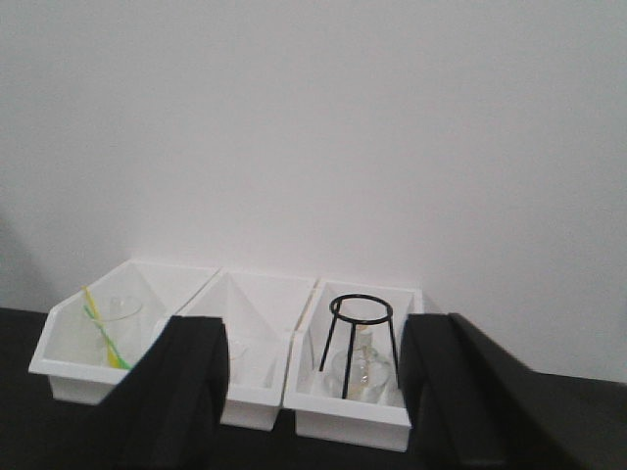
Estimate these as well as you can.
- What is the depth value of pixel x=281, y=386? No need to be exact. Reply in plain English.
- I'd say 56 cm.
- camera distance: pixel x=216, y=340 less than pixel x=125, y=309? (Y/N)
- Y
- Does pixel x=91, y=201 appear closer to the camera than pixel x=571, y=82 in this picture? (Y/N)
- N
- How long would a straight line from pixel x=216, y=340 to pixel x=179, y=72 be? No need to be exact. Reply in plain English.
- Roughly 68 cm.
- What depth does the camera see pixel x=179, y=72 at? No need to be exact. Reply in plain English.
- That's 71 cm.
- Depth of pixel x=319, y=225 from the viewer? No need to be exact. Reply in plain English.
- Roughly 74 cm from the viewpoint.
